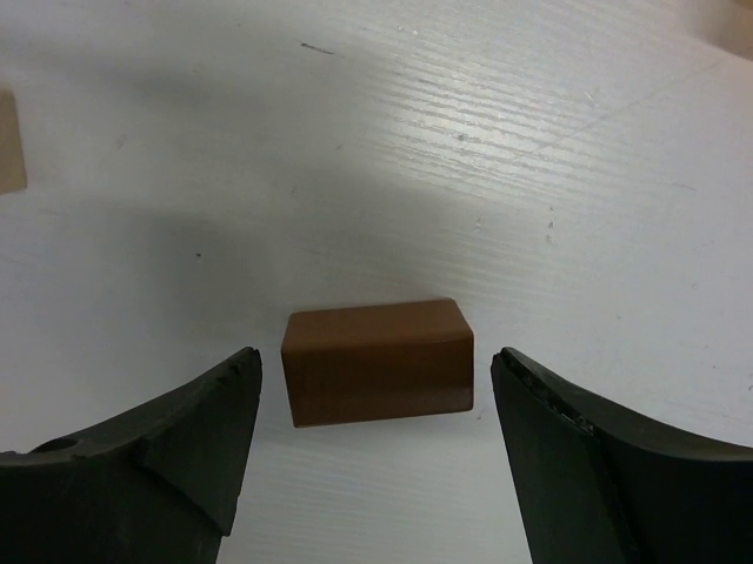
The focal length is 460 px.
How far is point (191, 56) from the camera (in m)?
0.136
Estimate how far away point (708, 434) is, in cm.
19.7
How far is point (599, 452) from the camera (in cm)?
7.7
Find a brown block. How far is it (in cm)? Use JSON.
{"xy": [377, 361], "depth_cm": 14.0}
